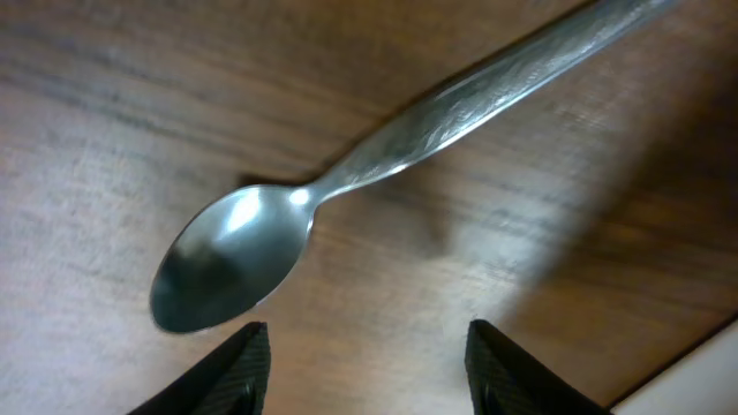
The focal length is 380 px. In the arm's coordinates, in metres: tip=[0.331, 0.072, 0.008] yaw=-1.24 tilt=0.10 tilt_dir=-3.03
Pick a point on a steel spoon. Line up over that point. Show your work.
Steel spoon: at (234, 253)
Where the gripper would land: (369, 286)
Gap right in the picture ~ -0.036 m
Gap up in the picture ~ 0.016 m
Picture right, in the arm's axes = (cos(yaw), sin(yaw)) = (cos(-1.24), sin(-1.24)) = (0.325, -0.946)
Picture up, in the arm's axes = (-sin(yaw), cos(yaw)) = (0.946, 0.325)
Move = gap right * picture right + gap up * picture up = -0.036 * (0.325, -0.946) + 0.016 * (0.946, 0.325) = (0.003, 0.039) m
Goal = tip + move = (0.331, 0.072) + (0.003, 0.039) = (0.334, 0.111) m
Length of the move = sqrt(0.003**2 + 0.039**2) = 0.039 m
Lined up before the move (within 0.02 m)? 0.039 >= 0.02, so no
